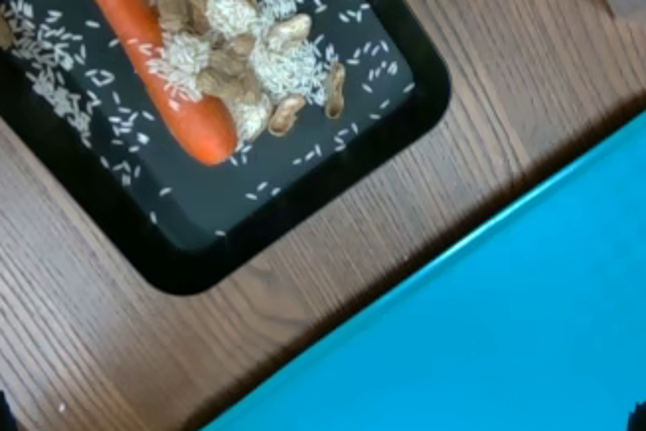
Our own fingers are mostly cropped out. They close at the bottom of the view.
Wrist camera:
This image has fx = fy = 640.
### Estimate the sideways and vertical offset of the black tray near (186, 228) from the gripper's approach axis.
You'd move 0.077 meters left and 0.104 meters down.

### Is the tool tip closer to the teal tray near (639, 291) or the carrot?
The carrot is nearest.

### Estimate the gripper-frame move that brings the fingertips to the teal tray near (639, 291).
It's 0.197 meters right, 0.156 meters down and 0.262 meters forward in the gripper's frame.

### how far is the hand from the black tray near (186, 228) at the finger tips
0.280 meters, roughly.

